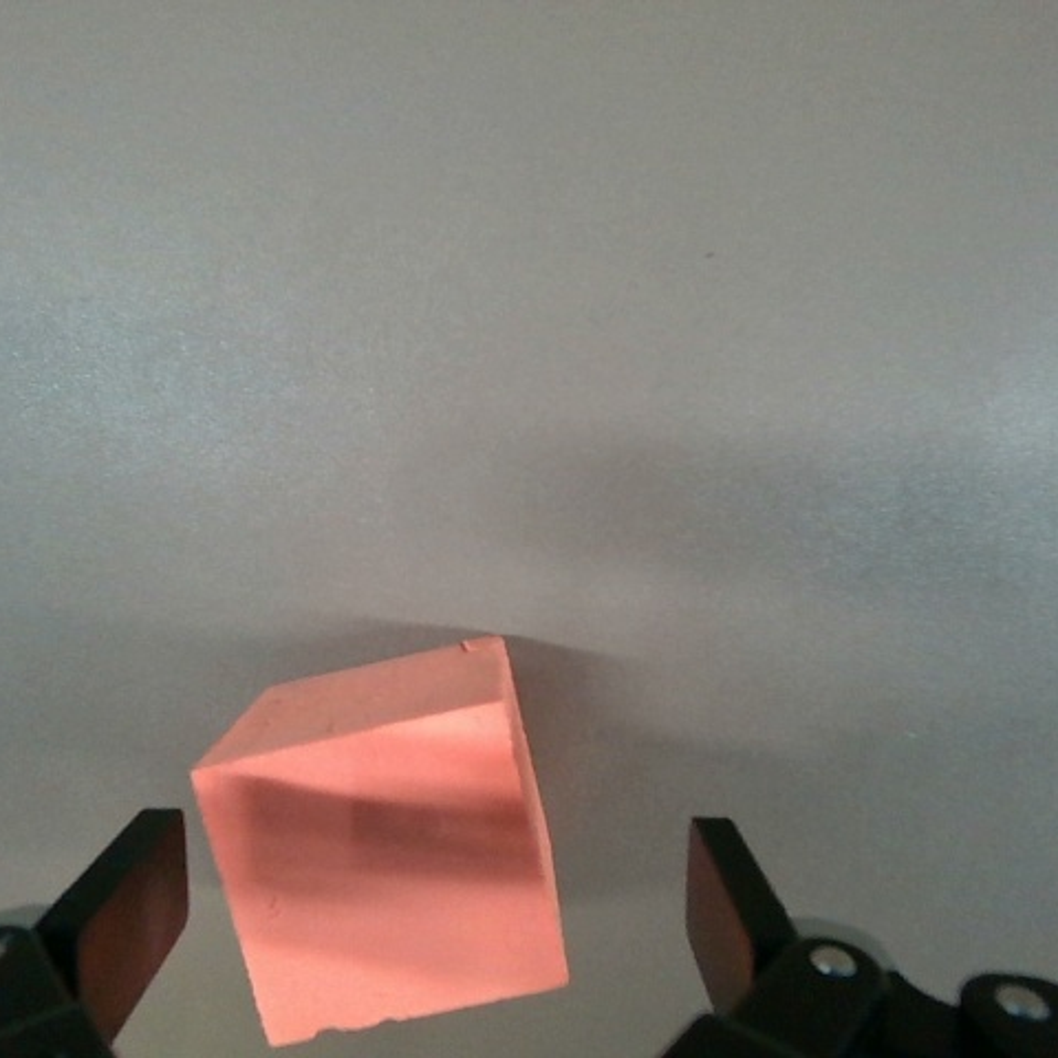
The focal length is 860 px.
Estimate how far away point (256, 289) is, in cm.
21.0
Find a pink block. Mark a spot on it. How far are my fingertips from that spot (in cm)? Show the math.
Where the fingertips would meet: pixel (438, 861), depth ~ 16.4 cm
Pink block: pixel (369, 799), depth ~ 16.4 cm
Forward = object depth - fingertip depth = 16.4 - 16.4 = 0.0 cm
Right of the fingertips ~ -1.3 cm
Down from the fingertips ~ -1.2 cm
Straight-line distance = sqrt(forward**2 + right**2 + down**2) = sqrt(0.0**2 + (-1.3)**2 + (-1.2)**2) = 1.8 cm
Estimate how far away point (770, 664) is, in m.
0.216
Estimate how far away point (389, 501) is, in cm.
21.5
